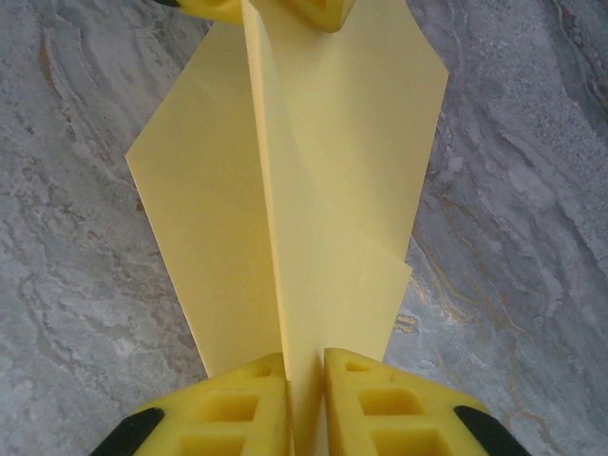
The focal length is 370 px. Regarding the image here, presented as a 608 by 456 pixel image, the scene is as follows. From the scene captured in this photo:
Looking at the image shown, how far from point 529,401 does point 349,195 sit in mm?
94

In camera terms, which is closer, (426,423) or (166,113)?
(426,423)

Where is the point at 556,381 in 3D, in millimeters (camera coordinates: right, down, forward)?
(90, 55, 132)

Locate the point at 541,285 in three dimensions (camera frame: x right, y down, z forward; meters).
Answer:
(0.092, 0.022, 0.143)

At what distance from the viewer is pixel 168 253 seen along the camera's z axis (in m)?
0.110

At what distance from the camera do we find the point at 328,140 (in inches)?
4.81

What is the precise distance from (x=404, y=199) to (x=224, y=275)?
2.74 inches

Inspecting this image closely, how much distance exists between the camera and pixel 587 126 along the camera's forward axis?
0.182m

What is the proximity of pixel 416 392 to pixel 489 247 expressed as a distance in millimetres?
92

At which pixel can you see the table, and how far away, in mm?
(85,285), 102 mm

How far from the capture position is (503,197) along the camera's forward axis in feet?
0.501

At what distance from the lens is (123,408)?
95mm

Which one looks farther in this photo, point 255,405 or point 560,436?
point 560,436

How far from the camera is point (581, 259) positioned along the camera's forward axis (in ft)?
0.503

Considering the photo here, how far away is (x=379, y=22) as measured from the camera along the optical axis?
0.478 feet

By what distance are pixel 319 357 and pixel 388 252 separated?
0.049 m

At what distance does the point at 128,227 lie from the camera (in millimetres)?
109

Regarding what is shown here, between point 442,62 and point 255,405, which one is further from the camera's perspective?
point 442,62
